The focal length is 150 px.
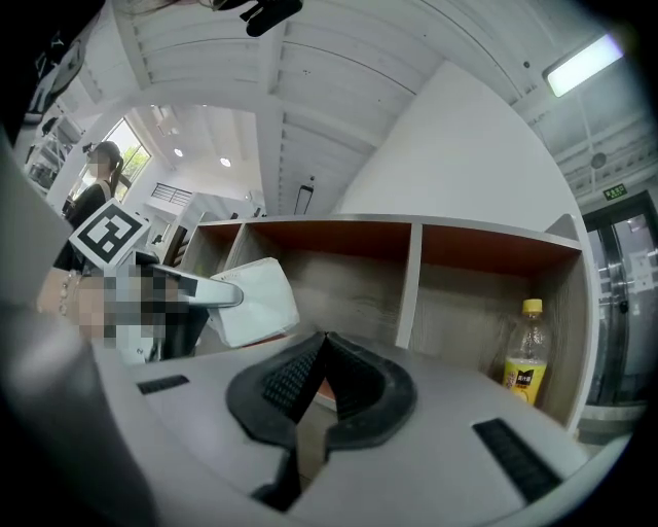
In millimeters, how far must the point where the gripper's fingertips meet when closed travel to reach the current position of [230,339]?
120

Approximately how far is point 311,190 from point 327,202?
0.735 metres

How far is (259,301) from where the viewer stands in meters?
0.180

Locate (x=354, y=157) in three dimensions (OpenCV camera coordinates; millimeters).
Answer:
(312, -1264, 1727)

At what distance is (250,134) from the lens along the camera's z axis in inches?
131.50

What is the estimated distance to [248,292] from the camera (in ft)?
0.582

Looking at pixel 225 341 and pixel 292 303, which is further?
pixel 292 303

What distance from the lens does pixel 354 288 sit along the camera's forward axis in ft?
0.972

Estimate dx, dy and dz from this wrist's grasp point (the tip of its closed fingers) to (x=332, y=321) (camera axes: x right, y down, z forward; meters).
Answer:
(0.013, 0.069, 0.183)

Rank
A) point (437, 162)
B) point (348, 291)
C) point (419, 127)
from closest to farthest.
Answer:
point (348, 291)
point (437, 162)
point (419, 127)

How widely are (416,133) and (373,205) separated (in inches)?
22.68

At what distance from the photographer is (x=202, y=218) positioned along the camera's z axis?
43.3 centimetres

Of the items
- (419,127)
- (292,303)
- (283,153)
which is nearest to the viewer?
(292,303)

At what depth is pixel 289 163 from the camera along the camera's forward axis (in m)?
2.044

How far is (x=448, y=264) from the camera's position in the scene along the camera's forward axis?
0.742ft

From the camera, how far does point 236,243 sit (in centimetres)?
27.8

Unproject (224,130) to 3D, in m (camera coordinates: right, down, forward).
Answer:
(-3.066, -3.778, 3.229)

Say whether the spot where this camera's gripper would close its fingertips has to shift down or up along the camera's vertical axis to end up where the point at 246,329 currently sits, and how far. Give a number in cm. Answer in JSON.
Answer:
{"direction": "down", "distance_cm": 3.0}

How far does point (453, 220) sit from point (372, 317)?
201 mm

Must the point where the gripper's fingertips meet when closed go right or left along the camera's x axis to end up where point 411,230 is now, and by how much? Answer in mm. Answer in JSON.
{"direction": "right", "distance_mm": 98}

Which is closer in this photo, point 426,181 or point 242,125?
point 426,181

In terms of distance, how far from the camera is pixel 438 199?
503 mm

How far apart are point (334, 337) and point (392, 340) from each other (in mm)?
193

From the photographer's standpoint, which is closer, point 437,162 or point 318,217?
point 318,217

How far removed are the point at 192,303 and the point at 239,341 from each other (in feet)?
0.222

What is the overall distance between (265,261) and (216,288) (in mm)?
76

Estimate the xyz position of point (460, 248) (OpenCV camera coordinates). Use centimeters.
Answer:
(17.6, -1.4, 17.2)
